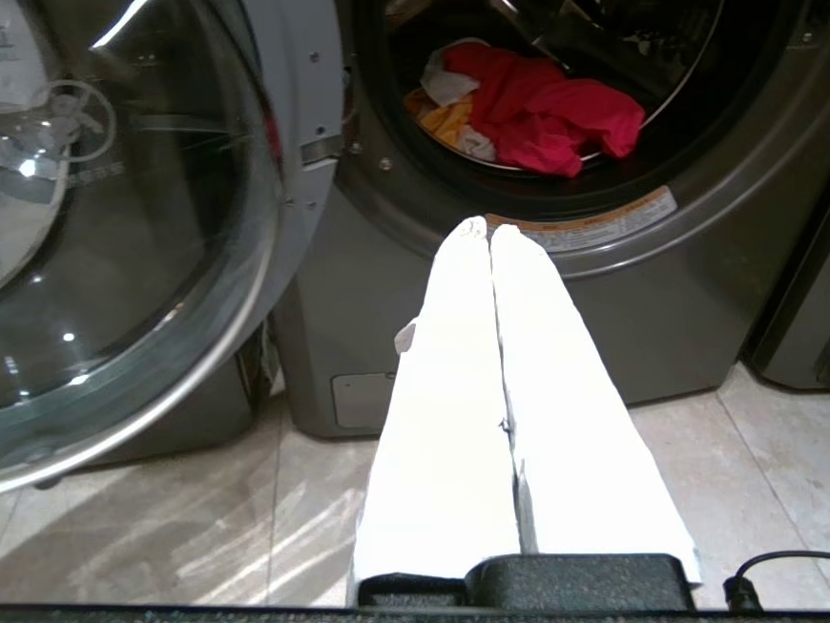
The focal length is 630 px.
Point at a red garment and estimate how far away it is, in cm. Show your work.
Location: (543, 114)
Edge pixels: (474, 98), (636, 138)
Apparent span = sqrt((636 - 474)**2 + (138 - 98)**2) = 167 px
Real span ~ 20.8 cm
Distance from the camera = focal length * real span / apparent span = 630 * 20.8 / 167 = 78.5 cm
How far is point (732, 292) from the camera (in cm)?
80.0
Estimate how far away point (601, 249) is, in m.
0.725
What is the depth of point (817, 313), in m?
0.852
